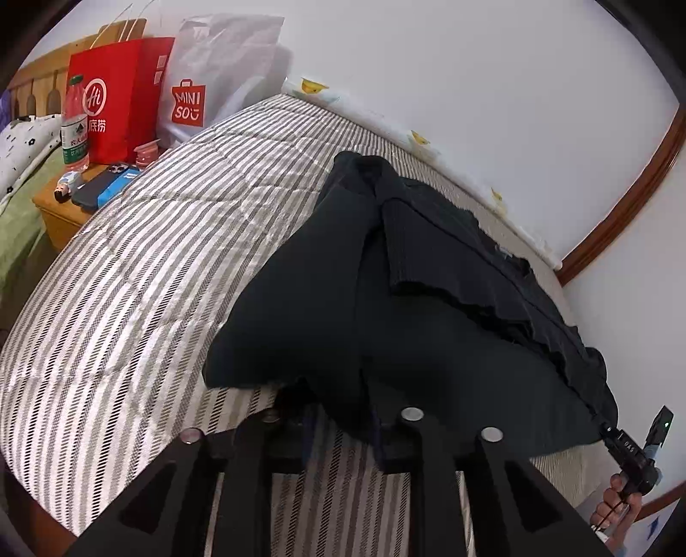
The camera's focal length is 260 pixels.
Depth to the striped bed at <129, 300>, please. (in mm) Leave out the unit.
101

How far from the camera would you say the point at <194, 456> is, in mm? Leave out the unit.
56

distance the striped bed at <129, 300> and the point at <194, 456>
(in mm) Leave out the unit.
90

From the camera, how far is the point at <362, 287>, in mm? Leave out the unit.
144

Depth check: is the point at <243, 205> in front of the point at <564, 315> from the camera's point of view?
yes

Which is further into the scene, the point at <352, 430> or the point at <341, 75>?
point at <341, 75>

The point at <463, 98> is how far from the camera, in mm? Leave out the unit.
381

